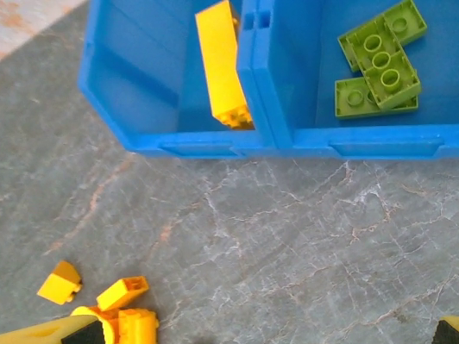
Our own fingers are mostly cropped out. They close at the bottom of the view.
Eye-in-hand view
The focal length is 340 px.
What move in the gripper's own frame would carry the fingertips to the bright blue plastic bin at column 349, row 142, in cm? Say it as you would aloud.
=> Six centimetres right, then one centimetre up, then sixteen centimetres forward.
